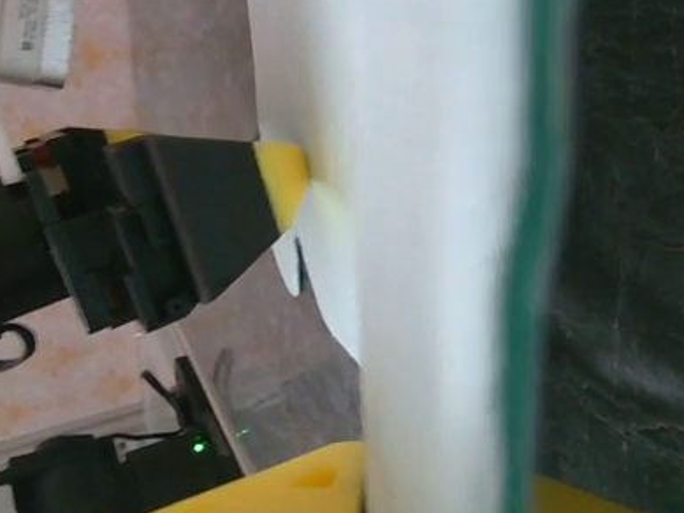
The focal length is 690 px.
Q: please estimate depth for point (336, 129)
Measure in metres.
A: 0.25 metres
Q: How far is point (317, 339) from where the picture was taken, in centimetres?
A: 32 centimetres
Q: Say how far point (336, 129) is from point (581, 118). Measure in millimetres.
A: 118 millimetres
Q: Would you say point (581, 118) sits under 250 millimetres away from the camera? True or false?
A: true
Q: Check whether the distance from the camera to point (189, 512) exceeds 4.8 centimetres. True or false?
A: true
